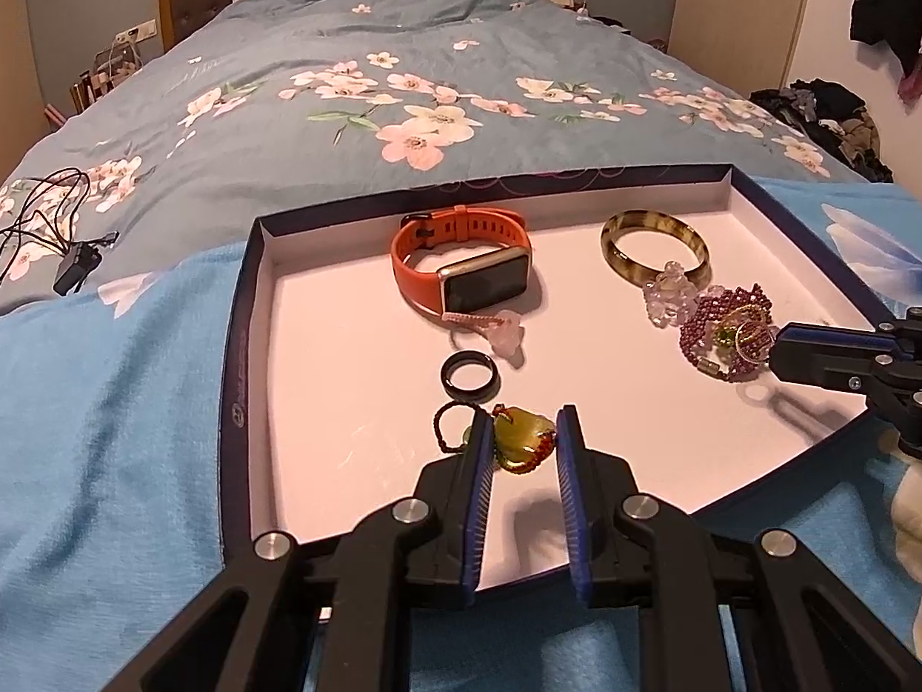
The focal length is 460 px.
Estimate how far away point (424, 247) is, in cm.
23.3
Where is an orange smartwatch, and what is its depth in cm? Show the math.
Position in the image: (473, 284)
Edge pixels: (394, 273), (530, 246)
Size in pixels = sqrt((530 - 394)**2 + (273 - 246)**2) = 139 px
Actual size ~ 6.1 cm
Distance = focal length * actual size / size in pixels = 460 * 6.1 / 139 = 20.2 cm
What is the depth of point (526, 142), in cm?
48.5
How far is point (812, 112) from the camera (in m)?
1.273
